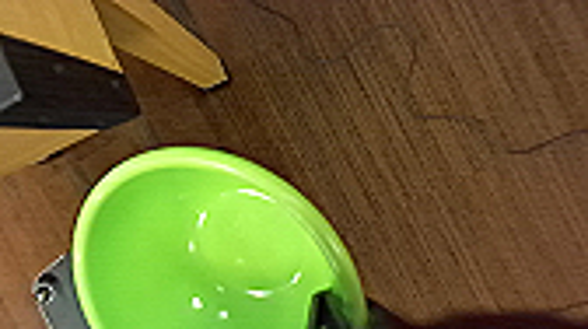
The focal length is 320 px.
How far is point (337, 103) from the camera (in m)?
0.935
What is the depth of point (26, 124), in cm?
22.0
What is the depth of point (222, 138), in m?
0.997
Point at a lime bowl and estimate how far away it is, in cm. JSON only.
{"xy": [211, 250], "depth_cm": 17.6}
